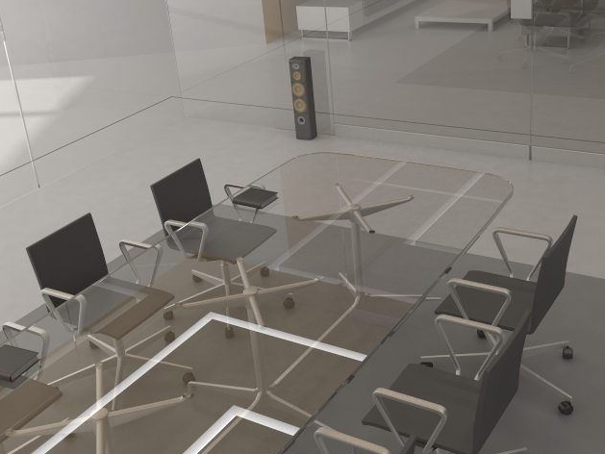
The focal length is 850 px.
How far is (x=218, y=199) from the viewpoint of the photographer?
20.8ft

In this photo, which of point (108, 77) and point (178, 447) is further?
point (108, 77)

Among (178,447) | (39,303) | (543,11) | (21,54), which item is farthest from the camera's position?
(21,54)

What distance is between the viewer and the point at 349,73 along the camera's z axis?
702 cm

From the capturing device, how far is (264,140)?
24.3 ft

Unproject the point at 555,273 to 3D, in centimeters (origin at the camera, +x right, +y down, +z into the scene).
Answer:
(109, 20, 372)

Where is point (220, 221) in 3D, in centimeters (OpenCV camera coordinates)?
(-41, -3, 425)

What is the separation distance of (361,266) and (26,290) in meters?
2.57

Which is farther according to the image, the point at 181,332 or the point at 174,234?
the point at 174,234

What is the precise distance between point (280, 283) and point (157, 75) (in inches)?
185

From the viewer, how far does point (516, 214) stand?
5666mm

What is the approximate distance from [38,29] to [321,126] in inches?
97.6

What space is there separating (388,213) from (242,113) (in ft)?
12.8

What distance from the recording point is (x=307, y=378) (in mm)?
3013

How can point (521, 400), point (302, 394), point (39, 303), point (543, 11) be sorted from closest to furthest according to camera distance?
point (302, 394)
point (521, 400)
point (39, 303)
point (543, 11)

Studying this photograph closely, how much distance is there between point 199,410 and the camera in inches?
114

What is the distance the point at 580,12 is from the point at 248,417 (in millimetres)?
4200

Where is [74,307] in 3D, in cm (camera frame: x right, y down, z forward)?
(-97, 34, 361)

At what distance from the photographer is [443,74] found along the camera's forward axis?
21.6ft

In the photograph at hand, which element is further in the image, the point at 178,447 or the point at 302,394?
the point at 302,394

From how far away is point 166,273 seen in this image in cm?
381

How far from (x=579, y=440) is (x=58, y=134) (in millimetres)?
4866

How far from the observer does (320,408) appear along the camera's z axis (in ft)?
9.39
